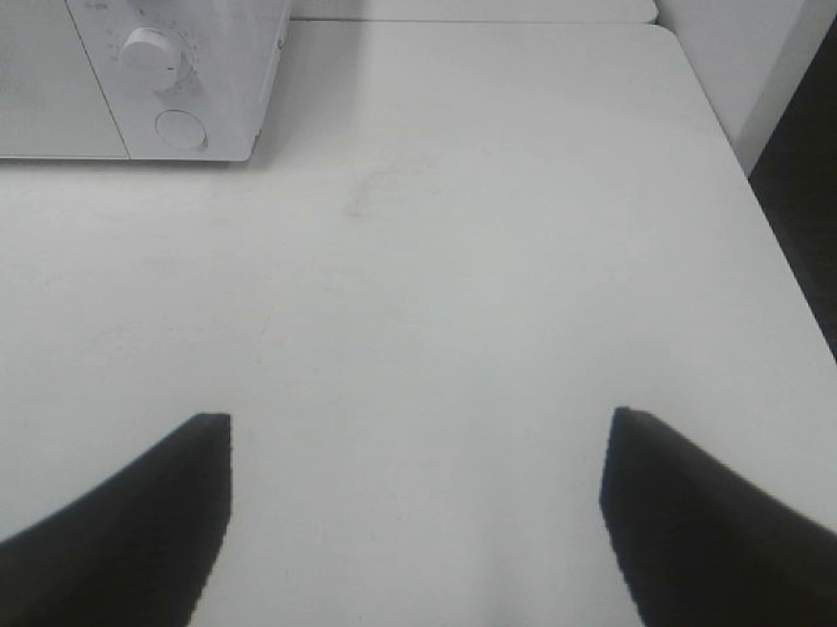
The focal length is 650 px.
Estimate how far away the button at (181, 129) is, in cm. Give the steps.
True size: about 3.5 cm
Opposite edges: (157, 129), (204, 129)
Size in pixels = 204 - 157 = 47 px
Depth = focal length * true size / size in pixels = 650 * 3.5 / 47 = 48.4 cm
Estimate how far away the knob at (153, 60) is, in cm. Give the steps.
True size: about 3.7 cm
Opposite edges: (141, 82), (169, 34)
Size in pixels = sqrt((169 - 141)^2 + (82 - 34)^2) = 56 px
Depth = focal length * true size / size in pixels = 650 * 3.7 / 56 = 42.9 cm
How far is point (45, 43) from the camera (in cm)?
43.6
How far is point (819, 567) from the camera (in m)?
0.070
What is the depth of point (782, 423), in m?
0.386
